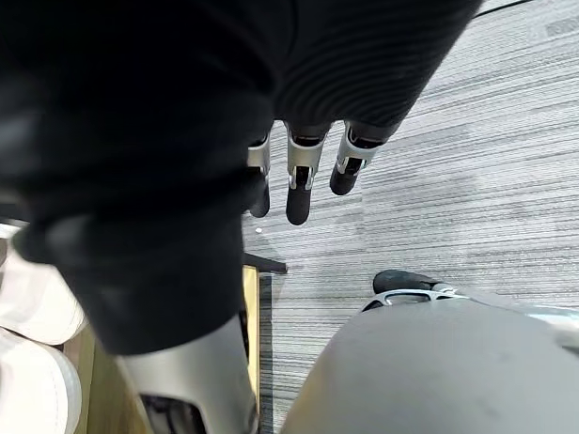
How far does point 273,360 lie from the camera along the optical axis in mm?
586

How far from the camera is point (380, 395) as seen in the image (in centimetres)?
6.4

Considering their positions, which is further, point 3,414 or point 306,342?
point 306,342

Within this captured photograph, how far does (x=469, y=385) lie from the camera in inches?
2.86

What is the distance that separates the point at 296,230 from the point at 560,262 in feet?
1.476

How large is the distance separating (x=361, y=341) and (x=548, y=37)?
731 mm

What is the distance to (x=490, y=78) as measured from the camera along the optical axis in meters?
0.554

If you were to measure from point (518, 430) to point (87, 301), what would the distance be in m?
0.093

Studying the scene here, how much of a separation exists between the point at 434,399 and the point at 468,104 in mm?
627

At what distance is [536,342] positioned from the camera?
0.095 m

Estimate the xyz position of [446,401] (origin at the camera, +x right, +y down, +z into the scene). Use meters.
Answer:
(0.039, 0.046, 0.069)

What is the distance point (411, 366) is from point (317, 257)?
537 millimetres

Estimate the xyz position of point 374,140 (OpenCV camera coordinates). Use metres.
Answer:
(0.037, -0.033, 0.127)

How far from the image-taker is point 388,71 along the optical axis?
0.069m

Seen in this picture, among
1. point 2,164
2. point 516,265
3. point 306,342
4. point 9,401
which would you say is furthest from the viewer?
point 306,342

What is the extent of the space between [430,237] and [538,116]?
0.273 m

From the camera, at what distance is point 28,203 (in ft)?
0.133

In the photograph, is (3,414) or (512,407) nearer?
(512,407)

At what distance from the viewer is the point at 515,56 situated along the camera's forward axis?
0.544 metres

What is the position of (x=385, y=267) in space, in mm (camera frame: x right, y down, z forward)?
(182, 97, 541)

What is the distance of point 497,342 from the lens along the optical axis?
0.083 m

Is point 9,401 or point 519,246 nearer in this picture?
point 9,401

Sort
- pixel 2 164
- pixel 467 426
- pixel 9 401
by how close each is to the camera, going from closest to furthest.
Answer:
pixel 2 164
pixel 467 426
pixel 9 401
